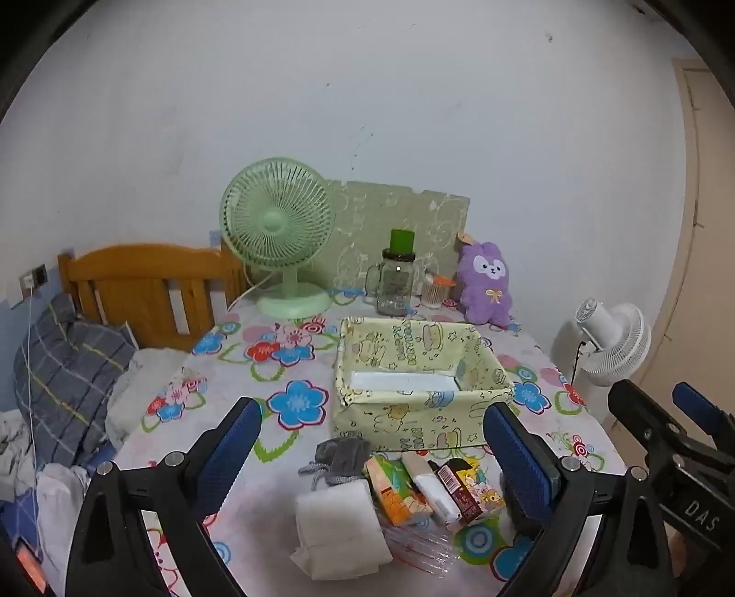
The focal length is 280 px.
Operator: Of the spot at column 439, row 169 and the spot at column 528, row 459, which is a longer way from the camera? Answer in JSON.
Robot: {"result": "spot at column 439, row 169"}
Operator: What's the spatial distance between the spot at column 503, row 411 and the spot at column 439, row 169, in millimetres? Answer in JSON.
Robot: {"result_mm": 616}
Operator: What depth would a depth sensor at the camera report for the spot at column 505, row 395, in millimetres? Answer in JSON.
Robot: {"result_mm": 281}
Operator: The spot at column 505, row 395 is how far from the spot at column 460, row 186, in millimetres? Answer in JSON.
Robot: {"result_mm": 502}
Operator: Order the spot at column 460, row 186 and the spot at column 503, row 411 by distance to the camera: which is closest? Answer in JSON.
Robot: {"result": "spot at column 503, row 411"}
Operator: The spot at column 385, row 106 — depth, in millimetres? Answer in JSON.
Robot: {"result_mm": 507}
